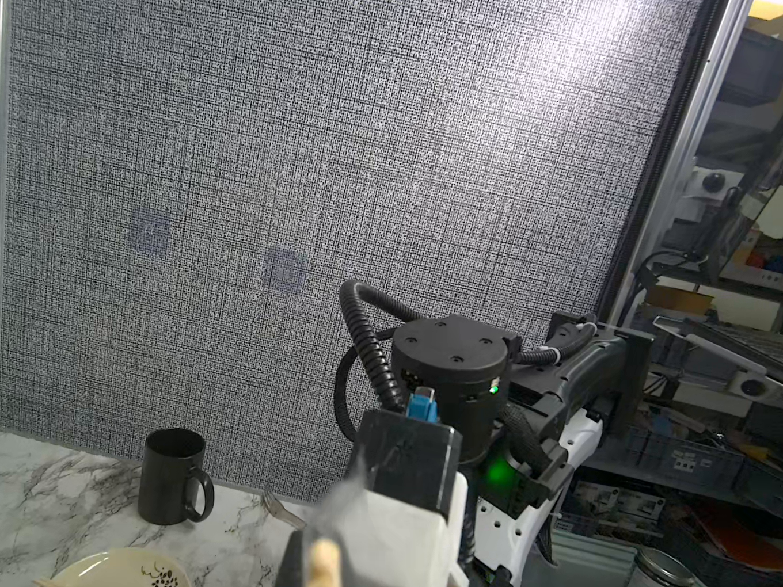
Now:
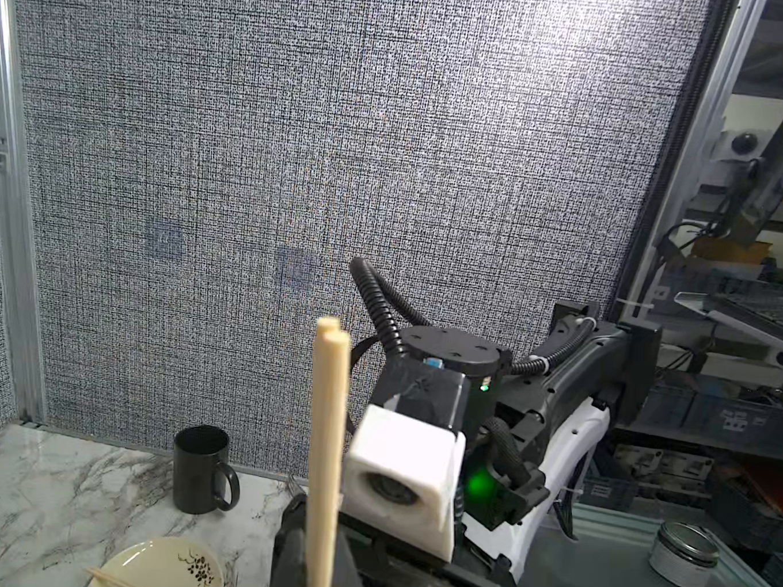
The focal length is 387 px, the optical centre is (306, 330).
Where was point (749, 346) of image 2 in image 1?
[713, 378]
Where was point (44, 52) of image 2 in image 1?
[38, 27]
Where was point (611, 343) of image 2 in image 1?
[611, 347]
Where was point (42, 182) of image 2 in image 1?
[22, 160]
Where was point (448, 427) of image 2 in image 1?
moved
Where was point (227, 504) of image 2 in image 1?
[199, 515]
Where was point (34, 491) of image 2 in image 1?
out of view
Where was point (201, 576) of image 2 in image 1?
out of view
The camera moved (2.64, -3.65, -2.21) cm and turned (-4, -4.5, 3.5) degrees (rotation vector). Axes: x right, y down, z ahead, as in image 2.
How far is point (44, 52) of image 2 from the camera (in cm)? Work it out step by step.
Same point in image 1: (38, 27)
Lens distortion: small, but non-square pixels can throw off triangulation
Estimated depth ≈ 61.0 cm
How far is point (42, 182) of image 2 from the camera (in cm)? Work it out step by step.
Same point in image 1: (22, 160)
Lens distortion: small, but non-square pixels can throw off triangulation
Estimated depth ≈ 66.2 cm
